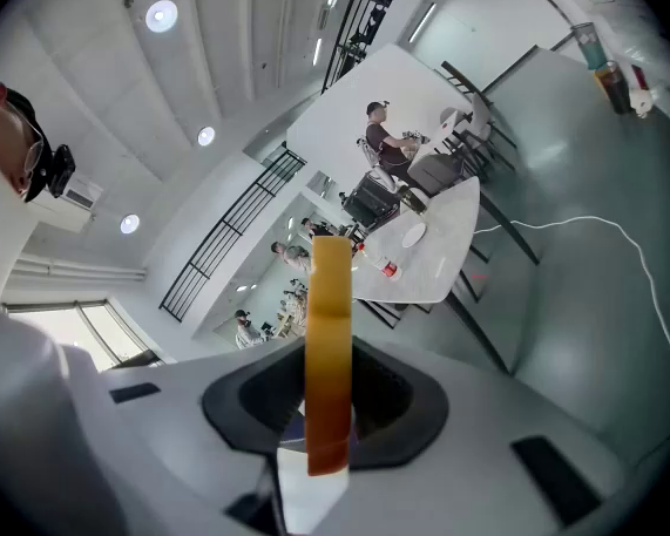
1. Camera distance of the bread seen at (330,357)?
about 9.4 centimeters
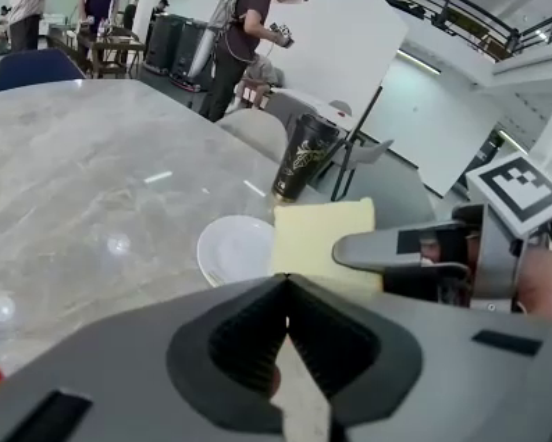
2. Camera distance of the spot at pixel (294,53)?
about 225.3 centimeters
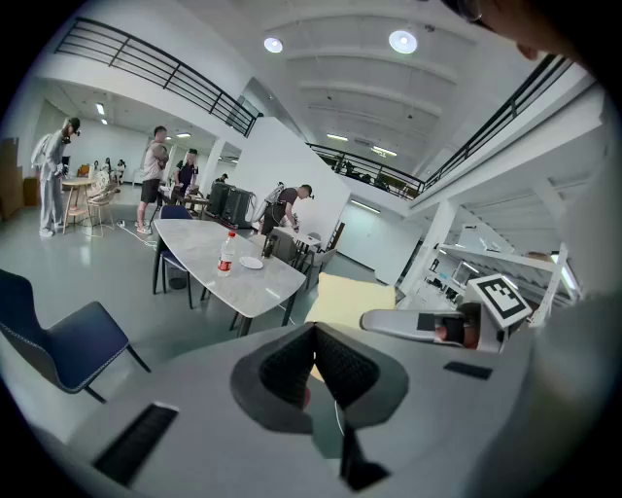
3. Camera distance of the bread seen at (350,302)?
about 17.1 centimeters
